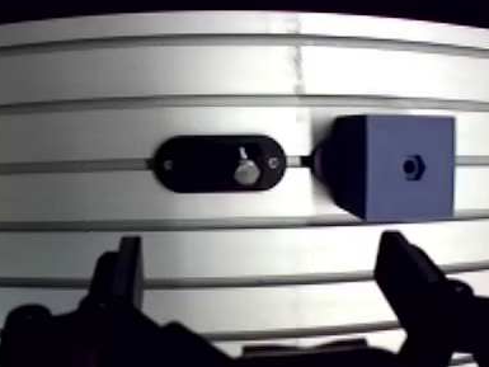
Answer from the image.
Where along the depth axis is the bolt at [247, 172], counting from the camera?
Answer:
33.8 centimeters.
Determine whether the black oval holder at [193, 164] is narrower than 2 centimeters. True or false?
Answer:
False.
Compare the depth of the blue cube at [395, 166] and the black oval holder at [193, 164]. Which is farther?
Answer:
The black oval holder.
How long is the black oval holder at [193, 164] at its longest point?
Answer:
10.9 centimeters.
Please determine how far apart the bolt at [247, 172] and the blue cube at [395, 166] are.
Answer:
10.6 centimeters.
